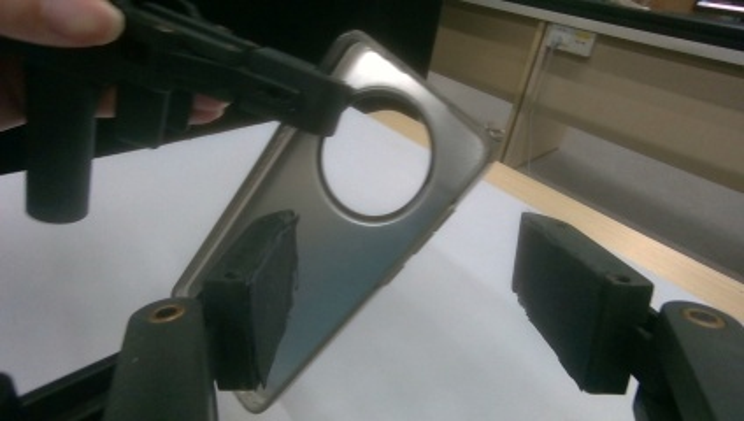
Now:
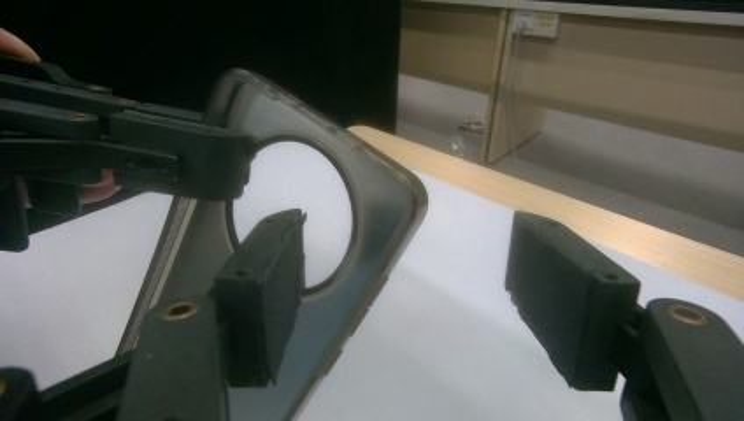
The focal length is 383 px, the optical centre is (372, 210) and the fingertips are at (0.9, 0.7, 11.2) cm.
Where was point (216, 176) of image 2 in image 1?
[321, 113]
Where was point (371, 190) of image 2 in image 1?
[450, 141]
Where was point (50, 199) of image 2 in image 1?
[173, 114]
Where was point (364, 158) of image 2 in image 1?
[450, 116]
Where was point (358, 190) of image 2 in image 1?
[440, 139]
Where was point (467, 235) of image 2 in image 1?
[488, 225]
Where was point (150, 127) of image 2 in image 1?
[280, 65]
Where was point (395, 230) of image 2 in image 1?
[465, 176]
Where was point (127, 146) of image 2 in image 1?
[261, 76]
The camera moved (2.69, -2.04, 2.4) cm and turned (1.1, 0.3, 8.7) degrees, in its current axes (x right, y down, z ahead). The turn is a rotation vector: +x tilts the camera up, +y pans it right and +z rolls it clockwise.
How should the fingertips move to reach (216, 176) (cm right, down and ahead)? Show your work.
Match in image 1: (321, 113)
Lens distortion: small
With the camera's turn undone = (321, 113) rotated by (-1.1, -0.3, -8.7) degrees = (306, 130)
Shift in x = 306 - 216 = 90 px
Pixels from centre = 306 - 372 = -66 px
Depth = (focal length × move right - pixels from centre × move ahead) / shift = (383 × 2.69 - (-66) × 2.4) / 90 = (1030.27 - (-158.4)) / 90 = 1188.67 / 90 = 13.2 cm
Right of the camera = (x - centre x) × depth / focal length = (216 - 372) × 13.2 / 383 = -5.4 cm
Down from the camera = (y - centre y) × depth / focal length = (176 - 210) × 13.2 / 383 = -1.2 cm
Offset = (right, down, depth) - fingertips = (-5.4, -1.2, 13.2) - (0.9, 0.7, 11.2) = (-6.3, -1.9, 2.0) cm
Is that point where the fingertips would close? no
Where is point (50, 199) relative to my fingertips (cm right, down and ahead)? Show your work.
Match in image 1: (173, 114)
Lens distortion: small
With the camera's turn undone = (173, 114) rotated by (-1.1, -0.3, -8.7) degrees = (160, 153)
Shift in x = 160 - 50 = 110 px
Pixels from centre = 160 - 372 = -212 px
Depth = (focal length × move right - pixels from centre × move ahead) / shift = (383 × 2.69 - (-212) × 2.4) / 110 = (1030.27 - (-508.8)) / 110 = 1539.07 / 110 = 14.0 cm
Right of the camera = (x - centre x) × depth / focal length = (50 - 372) × 14.0 / 383 = -11.8 cm
Down from the camera = (y - centre y) × depth / focal length = (199 - 210) × 14.0 / 383 = -0.4 cm
Offset = (right, down, depth) - fingertips = (-11.8, -0.4, 14.0) - (0.9, 0.7, 11.2) = (-12.7, -1.1, 2.8) cm
Is that point where the fingertips would close? no
